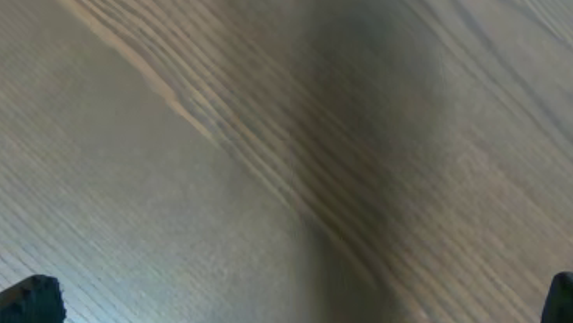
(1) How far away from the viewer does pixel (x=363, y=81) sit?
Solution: Approximately 15.8 in
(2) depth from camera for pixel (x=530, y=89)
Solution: Approximately 17.2 in
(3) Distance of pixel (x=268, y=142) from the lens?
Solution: Approximately 14.8 in
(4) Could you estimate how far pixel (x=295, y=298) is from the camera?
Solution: Approximately 14.2 in
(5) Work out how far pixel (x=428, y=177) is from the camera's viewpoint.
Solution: Approximately 15.7 in
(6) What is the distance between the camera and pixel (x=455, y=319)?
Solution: Approximately 15.1 in
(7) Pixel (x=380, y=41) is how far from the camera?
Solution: Approximately 16.2 in
